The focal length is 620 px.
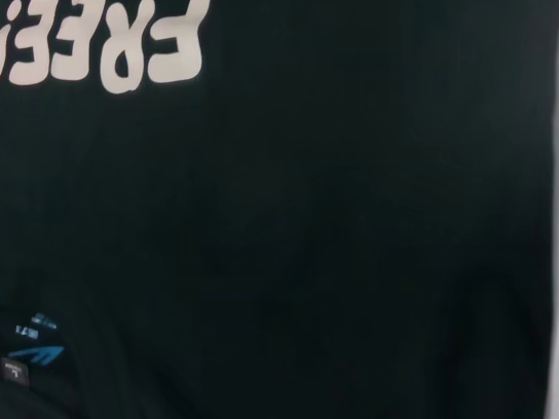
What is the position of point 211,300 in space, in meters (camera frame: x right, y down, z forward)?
(-0.029, 0.039, 0.263)

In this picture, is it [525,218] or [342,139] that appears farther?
[342,139]

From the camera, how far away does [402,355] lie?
0.215 meters

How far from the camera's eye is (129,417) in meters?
0.276

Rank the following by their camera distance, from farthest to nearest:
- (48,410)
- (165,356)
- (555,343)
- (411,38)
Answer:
(48,410), (165,356), (411,38), (555,343)

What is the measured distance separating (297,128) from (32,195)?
0.170 metres

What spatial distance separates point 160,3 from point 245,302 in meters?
0.159

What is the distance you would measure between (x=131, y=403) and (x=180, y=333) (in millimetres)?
41

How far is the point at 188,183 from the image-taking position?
0.282 meters

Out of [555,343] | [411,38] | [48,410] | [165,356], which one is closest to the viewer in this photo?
[555,343]

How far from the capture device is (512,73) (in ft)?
0.690

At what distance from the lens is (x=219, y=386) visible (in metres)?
0.254

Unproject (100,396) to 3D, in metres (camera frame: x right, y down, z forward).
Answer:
(-0.083, 0.087, 0.288)

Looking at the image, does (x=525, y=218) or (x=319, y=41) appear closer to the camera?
(x=525, y=218)

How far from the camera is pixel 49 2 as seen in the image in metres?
0.366

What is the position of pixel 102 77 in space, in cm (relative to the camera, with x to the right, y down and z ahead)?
(-9.3, -6.9, 32.7)

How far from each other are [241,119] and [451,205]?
0.333ft

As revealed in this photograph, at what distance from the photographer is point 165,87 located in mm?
300

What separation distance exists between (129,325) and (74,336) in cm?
3.8

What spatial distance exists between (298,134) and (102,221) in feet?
0.382

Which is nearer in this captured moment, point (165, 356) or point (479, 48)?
point (479, 48)

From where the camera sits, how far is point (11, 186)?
1.164ft

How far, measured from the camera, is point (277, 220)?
0.826 feet
